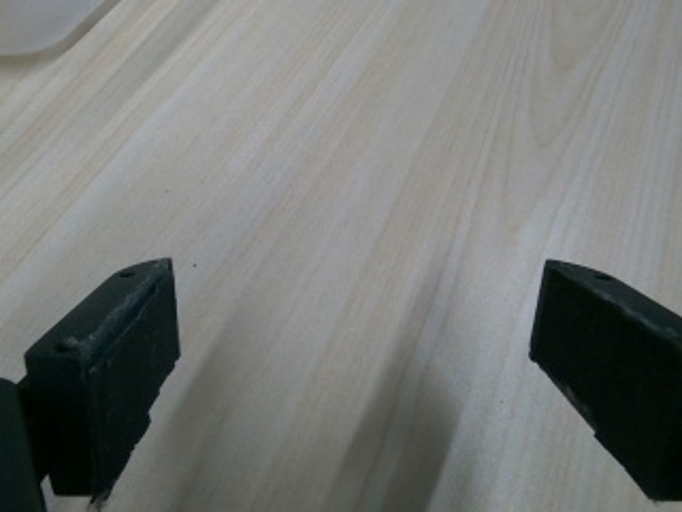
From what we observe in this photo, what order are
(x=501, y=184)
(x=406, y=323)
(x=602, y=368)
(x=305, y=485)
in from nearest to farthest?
(x=602, y=368) < (x=305, y=485) < (x=406, y=323) < (x=501, y=184)

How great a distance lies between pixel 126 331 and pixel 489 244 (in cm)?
11.1

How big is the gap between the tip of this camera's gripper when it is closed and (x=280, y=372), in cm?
3.0

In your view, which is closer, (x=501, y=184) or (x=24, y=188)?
(x=24, y=188)

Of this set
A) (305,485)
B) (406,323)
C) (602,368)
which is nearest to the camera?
(602,368)

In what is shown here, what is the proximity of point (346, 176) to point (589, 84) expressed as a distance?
11.1cm

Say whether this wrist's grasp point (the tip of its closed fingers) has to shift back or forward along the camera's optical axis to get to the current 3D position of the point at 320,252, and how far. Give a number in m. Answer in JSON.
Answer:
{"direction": "forward", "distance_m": 0.022}

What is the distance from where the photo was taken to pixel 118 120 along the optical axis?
0.143 metres

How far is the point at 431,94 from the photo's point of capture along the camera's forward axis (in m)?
0.169

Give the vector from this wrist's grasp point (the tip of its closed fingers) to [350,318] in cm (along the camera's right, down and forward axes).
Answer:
(-0.1, 1.0, 1.5)

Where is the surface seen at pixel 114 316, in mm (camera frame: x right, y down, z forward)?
(-35, 9, 69)

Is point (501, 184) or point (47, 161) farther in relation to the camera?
point (501, 184)

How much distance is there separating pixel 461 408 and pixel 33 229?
0.416 feet

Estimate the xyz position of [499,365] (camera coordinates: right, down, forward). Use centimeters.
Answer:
(4.4, 3.0, 13.0)

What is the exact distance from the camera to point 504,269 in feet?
0.471

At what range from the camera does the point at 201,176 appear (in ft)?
0.459

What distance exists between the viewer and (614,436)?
7.7 cm

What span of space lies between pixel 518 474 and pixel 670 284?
0.082m

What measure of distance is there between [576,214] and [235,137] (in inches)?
4.53

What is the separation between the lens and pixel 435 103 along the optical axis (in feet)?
0.552

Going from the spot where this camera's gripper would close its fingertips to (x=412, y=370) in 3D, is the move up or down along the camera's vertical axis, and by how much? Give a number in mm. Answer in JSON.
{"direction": "down", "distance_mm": 23}

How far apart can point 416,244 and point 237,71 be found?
8.7 centimetres

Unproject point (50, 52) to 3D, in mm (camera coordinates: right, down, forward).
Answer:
(-98, -69, 150)

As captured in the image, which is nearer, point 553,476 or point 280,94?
point 553,476

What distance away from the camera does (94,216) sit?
0.422ft

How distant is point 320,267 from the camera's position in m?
0.134

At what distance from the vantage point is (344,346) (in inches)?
4.93
